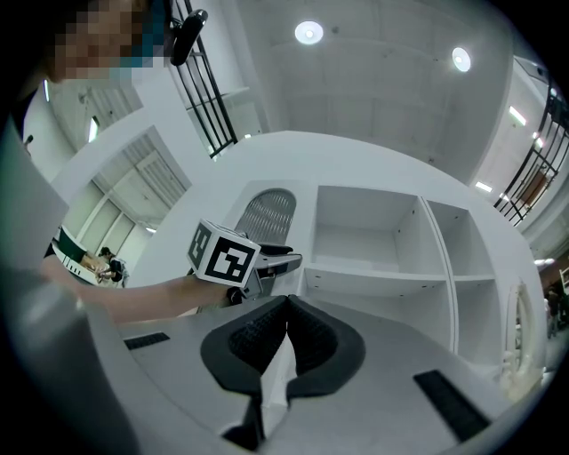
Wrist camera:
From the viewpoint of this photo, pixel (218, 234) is 15 centimeters away.
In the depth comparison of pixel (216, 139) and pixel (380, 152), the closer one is pixel (380, 152).
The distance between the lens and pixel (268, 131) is 299 centimeters.
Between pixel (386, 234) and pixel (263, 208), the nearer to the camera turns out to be pixel (263, 208).
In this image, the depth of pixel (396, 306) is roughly 38 centimeters.
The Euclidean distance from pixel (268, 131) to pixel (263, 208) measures 353 centimeters.
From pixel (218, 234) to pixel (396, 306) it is 62 centimeters.
